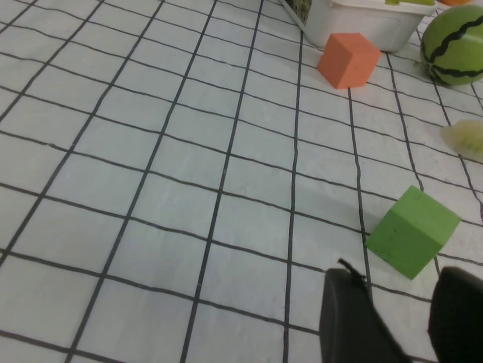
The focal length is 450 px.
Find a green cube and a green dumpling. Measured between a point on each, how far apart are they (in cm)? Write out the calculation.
Green cube: pixel (413, 244), depth ≈ 26.2 cm
Green dumpling: pixel (478, 142), depth ≈ 38.2 cm
Offset across the image ≈ 12.6 cm
Depth offset = 38.2 - 26.2 = 12.0 cm
Distance = √(offset across the image² + depth offset²) = √(12.6² + 12.0²) = 17.4 cm
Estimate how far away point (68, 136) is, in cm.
29.2
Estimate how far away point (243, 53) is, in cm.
42.5
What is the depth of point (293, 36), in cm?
47.6
